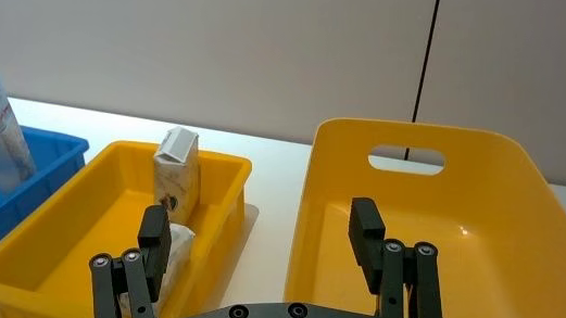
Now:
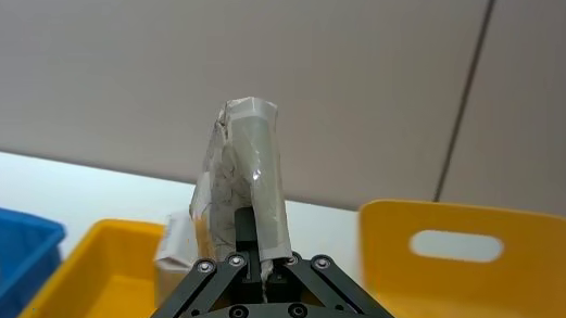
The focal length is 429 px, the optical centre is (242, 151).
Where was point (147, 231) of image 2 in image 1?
[151, 148]
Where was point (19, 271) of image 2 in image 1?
[51, 167]
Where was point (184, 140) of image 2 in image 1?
[191, 89]
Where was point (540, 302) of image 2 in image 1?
[476, 209]
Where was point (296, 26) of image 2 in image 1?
out of view
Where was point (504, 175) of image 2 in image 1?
[467, 116]
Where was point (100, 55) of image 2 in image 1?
[121, 15]
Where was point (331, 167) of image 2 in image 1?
[317, 111]
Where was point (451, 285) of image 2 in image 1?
[403, 197]
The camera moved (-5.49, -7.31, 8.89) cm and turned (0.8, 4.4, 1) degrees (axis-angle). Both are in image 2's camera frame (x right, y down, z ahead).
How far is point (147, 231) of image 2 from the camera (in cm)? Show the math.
Match in image 1: (151, 148)
Lens distortion: small
With the camera's turn undone = (151, 148) rotated by (-0.8, -4.4, -1) degrees = (116, 156)
Disparity in y = 156 − 231 = -75 px
Pixels from centre = 156 − 151 = 5 px
Depth = (focal length × move down − pixels from centre × move ahead) ÷ disparity = (429 × (-7.31) − 5 × 8.89) ÷ (-75) = (-3135.99 − 44.45) ÷ (-75) = -3180.44 ÷ (-75) = 42.4 cm
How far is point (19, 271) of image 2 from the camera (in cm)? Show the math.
Match in image 1: (51, 167)
Lens distortion: small
With the camera's turn undone = (51, 167) rotated by (-0.8, -4.4, -1) degrees = (10, 177)
Disparity in y = 177 − 271 = -94 px
Pixels from centre = 177 − 151 = 26 px
Depth = (focal length × move down − pixels from centre × move ahead) ÷ disparity = (429 × (-7.31) − 26 × 8.89) ÷ (-94) = (-3135.99 − 231.14) ÷ (-94) = -3367.13 ÷ (-94) = 35.8 cm
